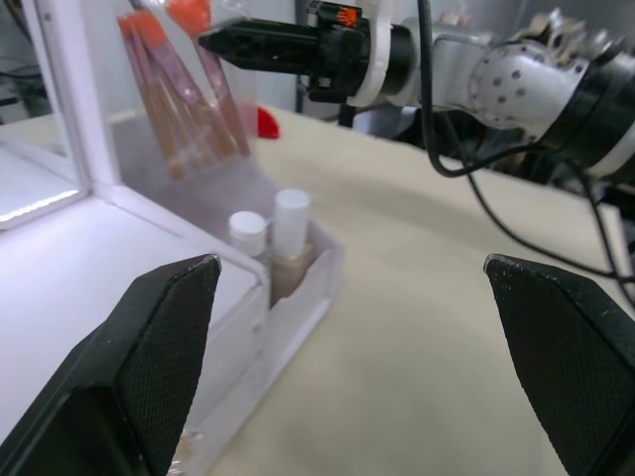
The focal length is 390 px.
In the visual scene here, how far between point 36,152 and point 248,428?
0.751 feet

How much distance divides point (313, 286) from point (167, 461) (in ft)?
0.747

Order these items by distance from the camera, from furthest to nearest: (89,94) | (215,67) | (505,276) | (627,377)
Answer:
(215,67) → (89,94) → (505,276) → (627,377)

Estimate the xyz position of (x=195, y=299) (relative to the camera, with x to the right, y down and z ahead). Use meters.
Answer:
(-0.026, 0.014, 0.083)

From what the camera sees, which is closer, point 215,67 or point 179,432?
point 179,432

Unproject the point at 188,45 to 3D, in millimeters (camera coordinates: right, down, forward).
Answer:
(-83, -122, 249)

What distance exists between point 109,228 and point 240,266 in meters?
0.088

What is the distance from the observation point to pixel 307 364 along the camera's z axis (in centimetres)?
30.7

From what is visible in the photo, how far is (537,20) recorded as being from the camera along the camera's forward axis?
25.5 centimetres

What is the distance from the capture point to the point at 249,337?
0.201 meters

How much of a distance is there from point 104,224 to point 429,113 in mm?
226

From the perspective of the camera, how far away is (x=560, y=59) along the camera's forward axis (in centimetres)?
24.7

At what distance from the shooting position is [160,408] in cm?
6.6

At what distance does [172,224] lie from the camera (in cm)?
22.7

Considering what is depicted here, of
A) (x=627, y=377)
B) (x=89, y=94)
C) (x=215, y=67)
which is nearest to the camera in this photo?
(x=627, y=377)

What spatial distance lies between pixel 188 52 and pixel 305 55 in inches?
2.98

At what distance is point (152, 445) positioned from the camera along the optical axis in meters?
0.064

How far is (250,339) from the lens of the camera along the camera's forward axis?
0.665 feet

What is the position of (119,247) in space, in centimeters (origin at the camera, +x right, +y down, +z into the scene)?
(-11.1, 0.7, 21.8)

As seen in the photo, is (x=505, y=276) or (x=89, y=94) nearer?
(x=505, y=276)

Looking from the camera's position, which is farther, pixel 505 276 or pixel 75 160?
pixel 75 160

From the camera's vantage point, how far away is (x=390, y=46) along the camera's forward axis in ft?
0.864
